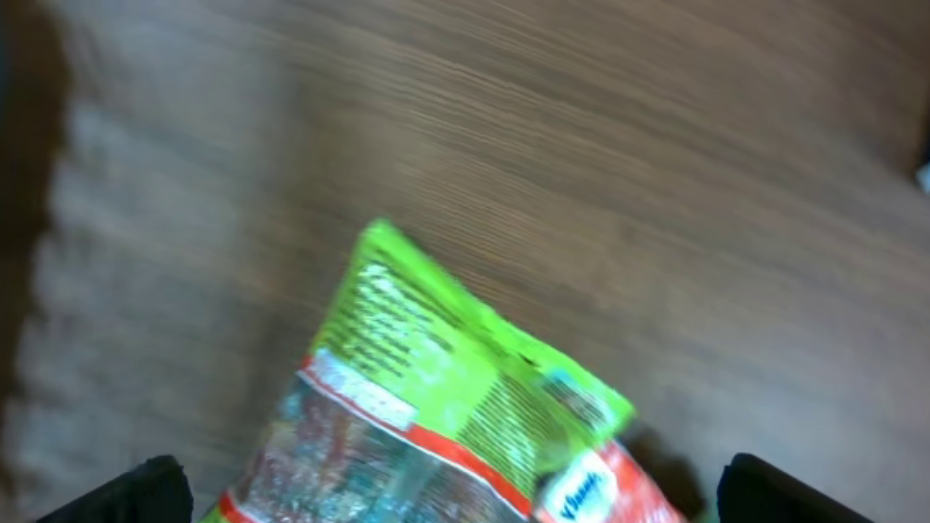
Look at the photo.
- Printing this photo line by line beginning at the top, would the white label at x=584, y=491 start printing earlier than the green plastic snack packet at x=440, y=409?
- no
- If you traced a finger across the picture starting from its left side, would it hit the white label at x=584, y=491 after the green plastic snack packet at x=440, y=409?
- yes
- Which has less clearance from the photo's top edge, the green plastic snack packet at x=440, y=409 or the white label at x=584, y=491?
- the green plastic snack packet
